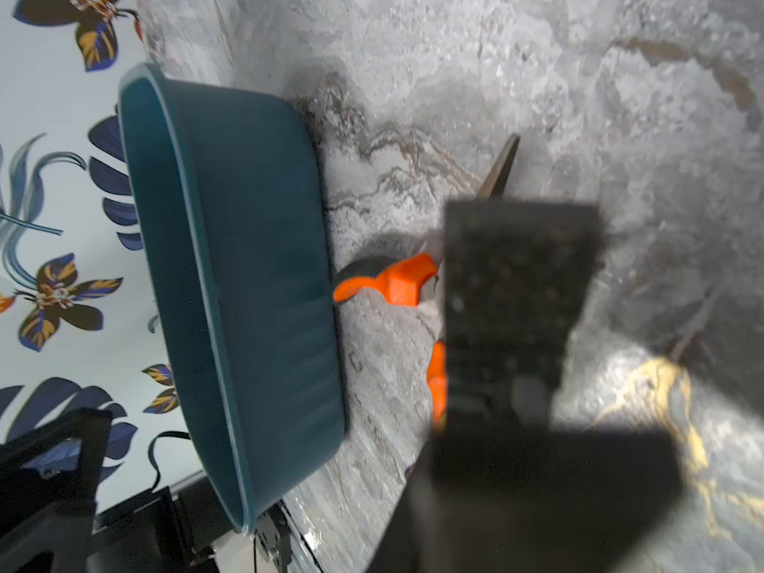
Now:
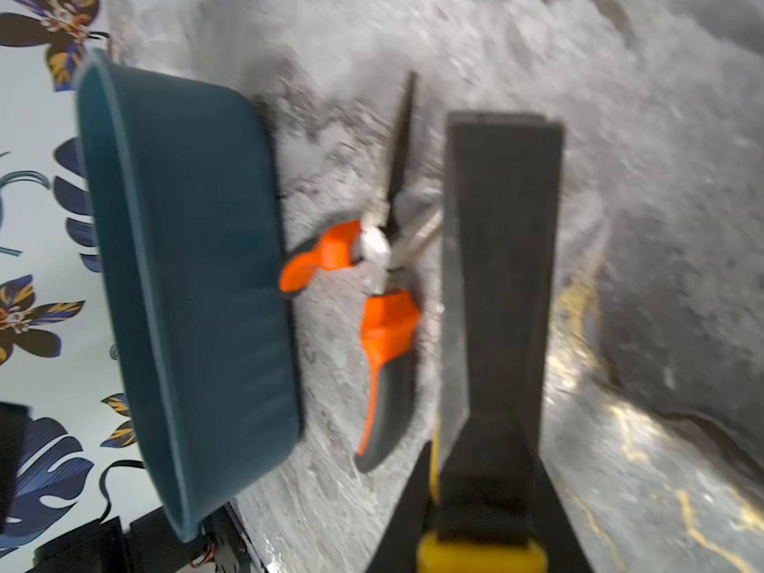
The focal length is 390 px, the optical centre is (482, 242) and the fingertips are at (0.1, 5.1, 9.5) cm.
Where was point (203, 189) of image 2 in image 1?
[253, 206]
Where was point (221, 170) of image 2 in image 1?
[270, 185]
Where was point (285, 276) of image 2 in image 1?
[338, 292]
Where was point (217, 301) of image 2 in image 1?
[271, 316]
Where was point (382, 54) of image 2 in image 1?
[448, 84]
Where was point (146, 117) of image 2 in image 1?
[202, 135]
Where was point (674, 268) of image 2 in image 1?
out of view
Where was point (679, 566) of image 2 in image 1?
out of view
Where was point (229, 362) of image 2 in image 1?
[279, 373]
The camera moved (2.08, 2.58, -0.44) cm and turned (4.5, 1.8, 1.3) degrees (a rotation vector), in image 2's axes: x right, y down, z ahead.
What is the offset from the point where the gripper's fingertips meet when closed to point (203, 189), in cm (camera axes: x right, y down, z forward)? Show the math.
Match in image 1: (253, 206)
Lens distortion: small
With the camera's turn undone = (253, 206) rotated by (-4.5, -1.8, -1.3) degrees = (237, 242)
Parallax in y = 242 - 189 = 53 px
Pixels from centre = 242 - 242 = 0 px
Depth = (focal length * move down - pixels from centre * move ahead) / parallax = (390 * 2.58 - 0 * (-0.44)) / 53 = (1006.2 - 0) / 53 = 1006.2 / 53 = 19.0 cm
Right of the camera ≈ -13.5 cm
Down from the camera ≈ -2.4 cm
From the fingertips = (right, down, depth) - fingertips = (-13.5, -2.4, 19.0) - (0.1, 5.1, 9.5) = (-13.6, -7.5, 9.5) cm
Would the fingertips close on that exact spot? no
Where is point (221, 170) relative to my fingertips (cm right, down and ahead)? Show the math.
Match in image 1: (270, 185)
Lens distortion: small
With the camera's turn undone = (270, 185) rotated by (-4.5, -1.8, -1.3) degrees = (255, 220)
Parallax in y = 220 - 170 = 50 px
Pixels from centre = 220 - 242 = -22 px
Depth = (focal length * move down - pixels from centre * move ahead) / parallax = (390 * 2.58 - (-22) * (-0.44)) / 50 = (1006.2 - 9.68) / 50 = 996.52 / 50 = 19.9 cm
Right of the camera ≈ -13.3 cm
Down from the camera ≈ -3.5 cm
From the fingertips = (right, down, depth) - fingertips = (-13.3, -3.5, 19.9) - (0.1, 5.1, 9.5) = (-13.4, -8.6, 10.4) cm
Would the fingertips close on that exact spot? no
